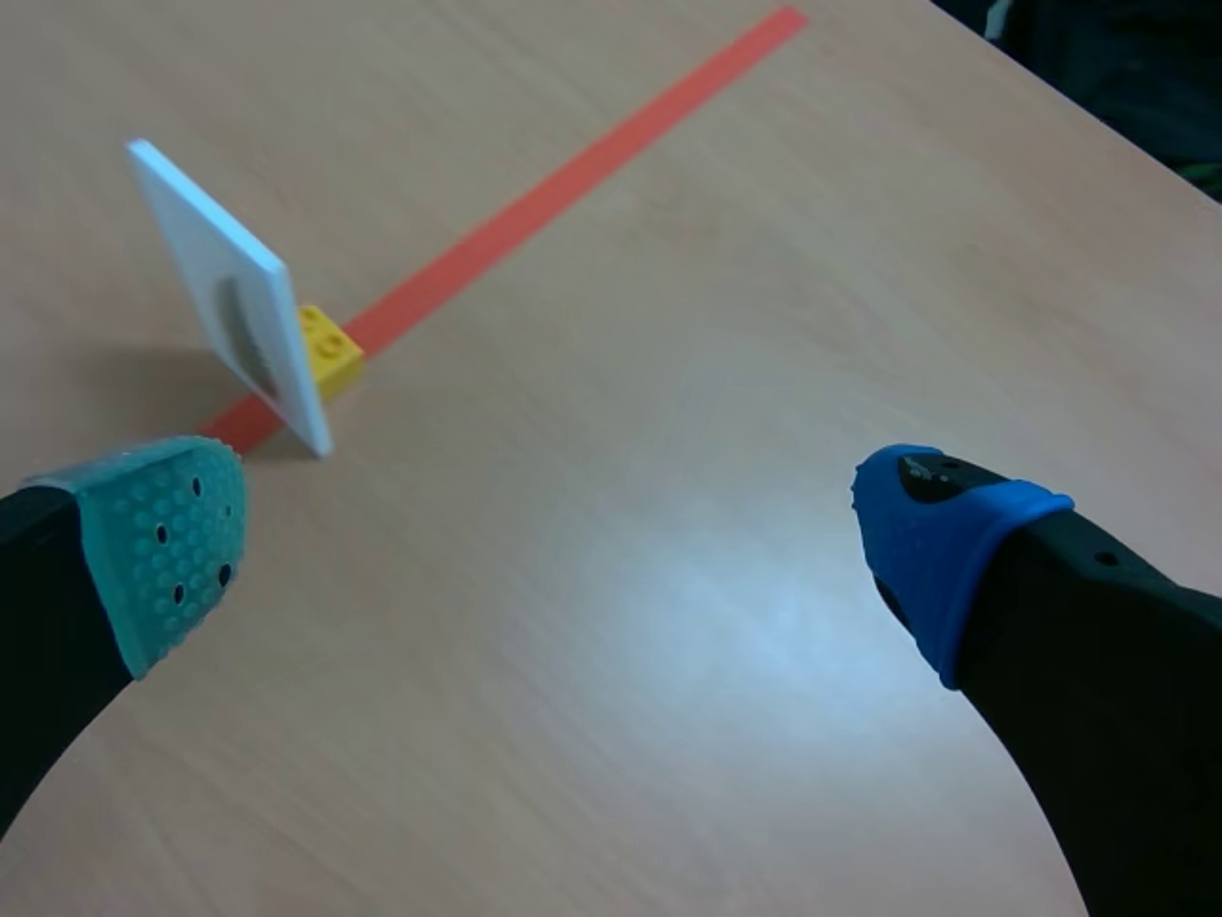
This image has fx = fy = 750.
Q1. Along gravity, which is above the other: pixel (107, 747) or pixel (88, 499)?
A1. Pixel (88, 499) is higher.

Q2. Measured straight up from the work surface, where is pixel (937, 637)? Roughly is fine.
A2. It's 21 cm up.

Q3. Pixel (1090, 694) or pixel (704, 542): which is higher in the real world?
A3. Pixel (1090, 694) is higher.

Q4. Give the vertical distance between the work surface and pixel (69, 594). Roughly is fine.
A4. Its height is 20 cm.

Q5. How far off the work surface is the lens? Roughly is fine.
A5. It's 30 cm up.

